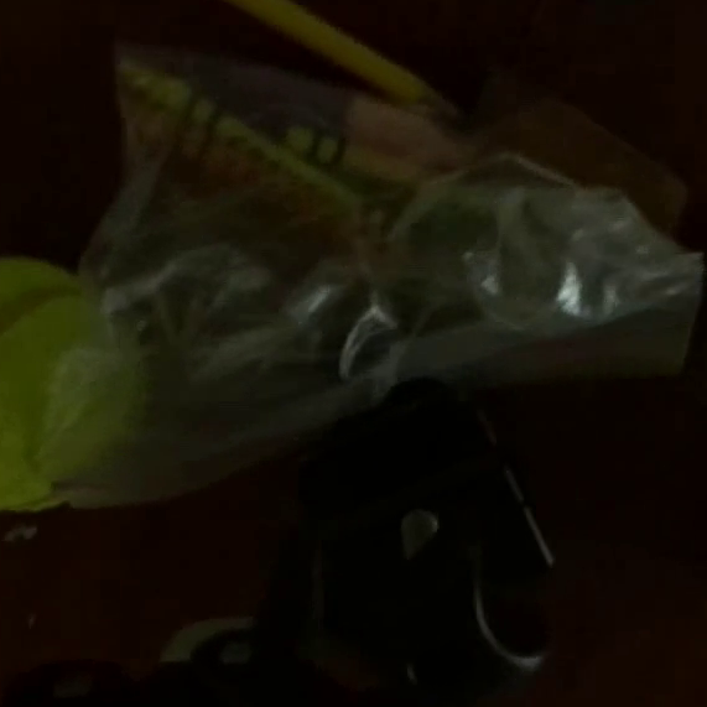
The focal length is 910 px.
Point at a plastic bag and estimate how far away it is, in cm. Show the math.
Position in the image: (333, 255)
Edges: (83, 276), (689, 330)
Size in the image = √((689 − 83)² + (330 − 276)²) = 608 px
Actual size ≈ 14.8 cm
Distance = focal length × actual size ÷ size in the image = 910 × 14.8 ÷ 608 = 22.2 cm
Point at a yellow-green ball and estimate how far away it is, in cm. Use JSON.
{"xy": [9, 389], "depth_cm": 21.5}
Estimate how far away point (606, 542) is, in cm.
29.4
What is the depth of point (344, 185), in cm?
23.5
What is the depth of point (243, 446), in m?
0.225
